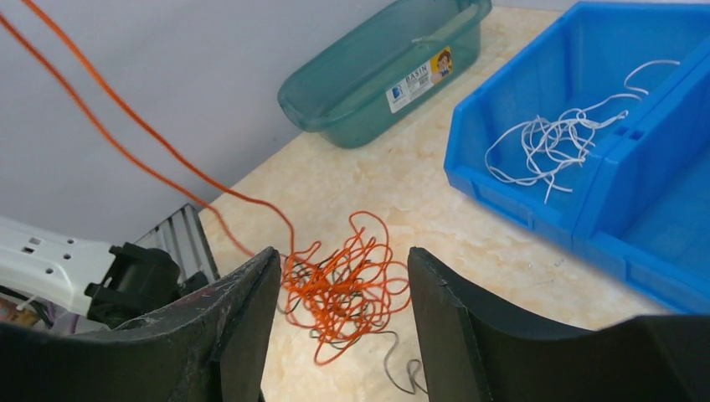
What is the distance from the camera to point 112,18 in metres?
0.528

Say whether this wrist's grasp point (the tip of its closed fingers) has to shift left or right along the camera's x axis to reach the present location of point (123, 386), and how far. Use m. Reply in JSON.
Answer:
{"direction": "left", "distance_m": 0.029}

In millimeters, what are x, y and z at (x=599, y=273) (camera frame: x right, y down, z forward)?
(218, 62, 320)

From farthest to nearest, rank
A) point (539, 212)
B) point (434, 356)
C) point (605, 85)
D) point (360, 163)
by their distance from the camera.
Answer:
point (360, 163) → point (605, 85) → point (539, 212) → point (434, 356)

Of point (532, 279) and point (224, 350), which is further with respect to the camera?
point (532, 279)

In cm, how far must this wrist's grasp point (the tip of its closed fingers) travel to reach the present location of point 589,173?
22.6

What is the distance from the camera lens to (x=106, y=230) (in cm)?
66.0

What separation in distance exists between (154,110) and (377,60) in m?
0.424

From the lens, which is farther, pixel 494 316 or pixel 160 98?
pixel 160 98

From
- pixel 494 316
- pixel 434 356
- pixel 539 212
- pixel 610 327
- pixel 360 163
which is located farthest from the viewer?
pixel 360 163

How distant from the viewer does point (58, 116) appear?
0.548 metres

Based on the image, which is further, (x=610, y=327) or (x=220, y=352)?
(x=220, y=352)

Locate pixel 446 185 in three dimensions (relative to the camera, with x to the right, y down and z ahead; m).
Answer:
(0.117, -0.023, 0.463)

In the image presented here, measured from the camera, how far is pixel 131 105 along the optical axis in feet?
1.931

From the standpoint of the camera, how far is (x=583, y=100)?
44.9 centimetres

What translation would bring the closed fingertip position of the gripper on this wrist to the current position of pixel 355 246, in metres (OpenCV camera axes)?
(0.004, 0.034, 0.312)

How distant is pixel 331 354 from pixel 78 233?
546 mm

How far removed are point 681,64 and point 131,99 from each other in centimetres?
69.7

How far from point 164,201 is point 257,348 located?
26.28 inches

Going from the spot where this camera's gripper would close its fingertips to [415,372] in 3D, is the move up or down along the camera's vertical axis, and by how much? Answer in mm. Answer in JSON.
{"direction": "down", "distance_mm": 135}

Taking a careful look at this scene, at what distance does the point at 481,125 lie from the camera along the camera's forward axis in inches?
15.40

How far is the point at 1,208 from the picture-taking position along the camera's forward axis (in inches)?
22.24

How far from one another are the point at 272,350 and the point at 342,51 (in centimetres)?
55.3

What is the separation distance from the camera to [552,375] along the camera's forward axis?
5.0 centimetres

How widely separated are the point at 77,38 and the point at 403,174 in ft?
1.675

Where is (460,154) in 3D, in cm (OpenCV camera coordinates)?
(11.4, -5.3, 39.3)

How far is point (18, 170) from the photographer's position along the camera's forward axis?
55.4 centimetres
